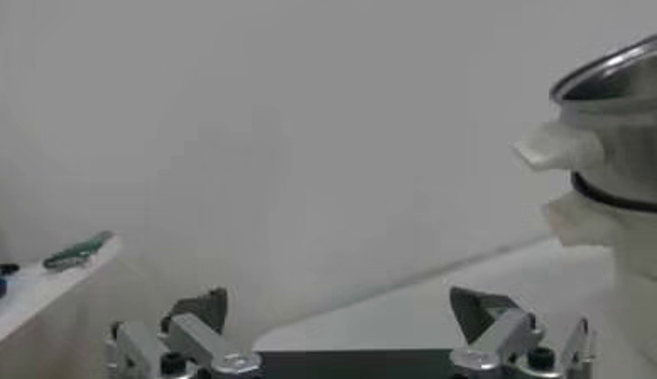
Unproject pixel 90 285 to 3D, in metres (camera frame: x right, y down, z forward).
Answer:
(-0.346, 0.138, 0.798)

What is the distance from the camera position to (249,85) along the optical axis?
711 mm

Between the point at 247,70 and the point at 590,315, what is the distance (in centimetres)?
47.6

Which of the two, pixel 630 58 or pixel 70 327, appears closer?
pixel 630 58

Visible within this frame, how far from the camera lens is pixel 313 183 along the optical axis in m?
0.736

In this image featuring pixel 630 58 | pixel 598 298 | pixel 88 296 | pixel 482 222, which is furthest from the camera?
pixel 88 296

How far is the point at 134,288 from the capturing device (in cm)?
79.4

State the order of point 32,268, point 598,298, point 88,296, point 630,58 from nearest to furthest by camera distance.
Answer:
point 630,58 < point 598,298 < point 32,268 < point 88,296

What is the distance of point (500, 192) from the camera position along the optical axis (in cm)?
72.2

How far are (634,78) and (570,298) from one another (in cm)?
22.2

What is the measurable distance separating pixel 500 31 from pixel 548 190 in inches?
8.27

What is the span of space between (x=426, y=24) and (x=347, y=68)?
111 mm

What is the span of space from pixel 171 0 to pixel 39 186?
1.063ft

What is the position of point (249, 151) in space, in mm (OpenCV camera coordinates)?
(-106, -51, 732)

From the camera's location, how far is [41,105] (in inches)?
29.15

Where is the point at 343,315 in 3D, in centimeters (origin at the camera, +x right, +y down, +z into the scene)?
(1.8, 16.0, 71.6)

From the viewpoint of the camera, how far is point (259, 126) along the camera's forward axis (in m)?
0.723

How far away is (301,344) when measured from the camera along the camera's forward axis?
68.5 centimetres

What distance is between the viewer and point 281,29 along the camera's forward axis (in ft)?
2.266

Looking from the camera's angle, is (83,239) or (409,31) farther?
(83,239)

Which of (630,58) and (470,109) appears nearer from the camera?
(630,58)

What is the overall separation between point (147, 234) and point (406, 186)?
36.3 cm

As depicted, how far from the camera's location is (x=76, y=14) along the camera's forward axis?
2.318 feet
